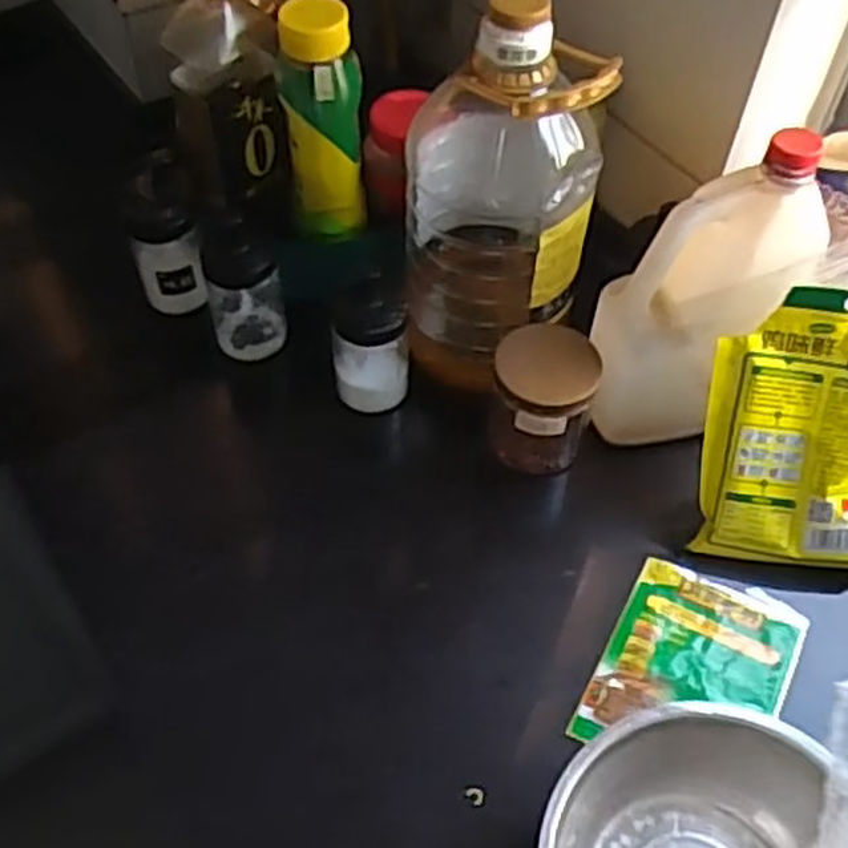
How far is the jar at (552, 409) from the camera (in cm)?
75.7
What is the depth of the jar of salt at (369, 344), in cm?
78.0
